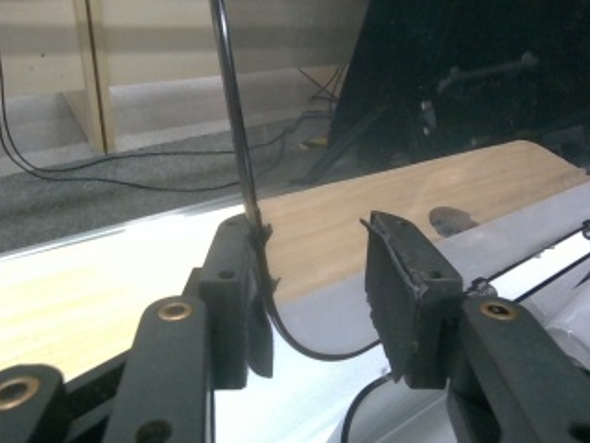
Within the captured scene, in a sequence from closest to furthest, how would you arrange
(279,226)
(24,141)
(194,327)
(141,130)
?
1. (194,327)
2. (279,226)
3. (24,141)
4. (141,130)

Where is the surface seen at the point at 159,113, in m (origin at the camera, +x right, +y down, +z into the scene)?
(-0.547, -0.435, 1.587)

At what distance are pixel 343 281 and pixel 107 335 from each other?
0.157m

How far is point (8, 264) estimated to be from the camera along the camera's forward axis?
23.2 cm

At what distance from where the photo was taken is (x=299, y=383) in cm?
19.6

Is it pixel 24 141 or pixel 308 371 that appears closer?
pixel 308 371

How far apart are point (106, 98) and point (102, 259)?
3.743 feet

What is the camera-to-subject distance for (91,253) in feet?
0.826

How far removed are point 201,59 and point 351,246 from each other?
1.364m

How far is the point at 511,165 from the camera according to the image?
174mm

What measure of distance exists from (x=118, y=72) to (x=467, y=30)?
4.136ft

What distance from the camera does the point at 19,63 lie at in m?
1.000

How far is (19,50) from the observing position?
0.980m

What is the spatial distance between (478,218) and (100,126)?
133.5cm

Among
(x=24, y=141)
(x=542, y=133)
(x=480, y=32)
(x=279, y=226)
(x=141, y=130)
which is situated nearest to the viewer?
(x=279, y=226)

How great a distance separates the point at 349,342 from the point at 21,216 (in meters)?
1.231

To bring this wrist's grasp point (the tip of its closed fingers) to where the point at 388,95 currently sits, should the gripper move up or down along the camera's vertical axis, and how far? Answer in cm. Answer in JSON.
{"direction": "up", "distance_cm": 4.8}

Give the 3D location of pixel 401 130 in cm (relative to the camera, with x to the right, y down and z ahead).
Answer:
(3.5, -3.1, 13.6)

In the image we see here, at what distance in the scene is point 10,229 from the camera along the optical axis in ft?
3.416

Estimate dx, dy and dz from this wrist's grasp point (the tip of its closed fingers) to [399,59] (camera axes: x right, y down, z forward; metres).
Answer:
(0.029, -0.059, 0.016)

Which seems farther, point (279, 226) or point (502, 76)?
point (502, 76)

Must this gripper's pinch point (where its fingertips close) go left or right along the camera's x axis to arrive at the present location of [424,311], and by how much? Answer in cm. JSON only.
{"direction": "right", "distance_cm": 2.0}

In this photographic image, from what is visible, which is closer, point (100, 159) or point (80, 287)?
point (80, 287)

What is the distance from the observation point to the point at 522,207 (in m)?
0.176

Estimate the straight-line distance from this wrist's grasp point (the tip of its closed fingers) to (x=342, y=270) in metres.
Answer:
0.012

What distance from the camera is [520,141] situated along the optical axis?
177 mm

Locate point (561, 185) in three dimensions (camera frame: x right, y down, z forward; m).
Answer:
(0.121, -0.016, 0.187)
